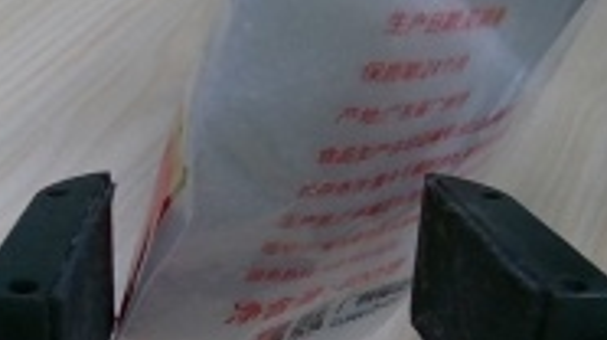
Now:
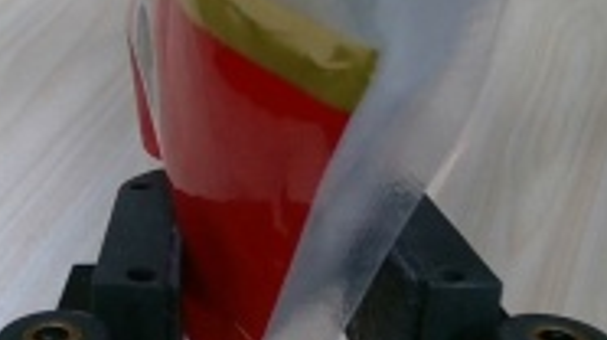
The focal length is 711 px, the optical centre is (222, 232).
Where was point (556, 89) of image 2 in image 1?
[577, 169]
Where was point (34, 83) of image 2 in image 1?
[92, 136]
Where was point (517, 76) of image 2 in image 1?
[540, 155]
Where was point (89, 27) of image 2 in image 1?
[145, 87]
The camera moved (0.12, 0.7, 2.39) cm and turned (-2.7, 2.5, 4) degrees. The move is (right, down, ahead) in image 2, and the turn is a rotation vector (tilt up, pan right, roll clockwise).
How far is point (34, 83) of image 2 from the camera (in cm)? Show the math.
In image 1: (92, 136)
Lens distortion: small
Corrected for the turn = (92, 136) rotated by (2.7, -2.5, -4) degrees = (51, 111)
Shift in y = 111 - 83 = 28 px
Pixels from centre = 111 - 232 = -121 px
Depth = (focal length * move down - pixels from centre * move ahead) / shift = (711 * 0.7 - (-121) * 2.39) / 28 = (497.7 - (-289.19)) / 28 = 786.89 / 28 = 28.1 cm
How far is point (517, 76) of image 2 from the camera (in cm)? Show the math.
In image 1: (540, 155)
Lens distortion: small
Corrected for the turn = (540, 155) rotated by (2.7, -2.5, -4) degrees = (498, 102)
Shift in y = 102 - 76 = 26 px
Pixels from centre = 102 - 232 = -130 px
Depth = (focal length * move down - pixels from centre * move ahead) / shift = (711 * 0.7 - (-130) * 2.39) / 26 = (497.7 - (-310.7)) / 26 = 808.4 / 26 = 31.1 cm
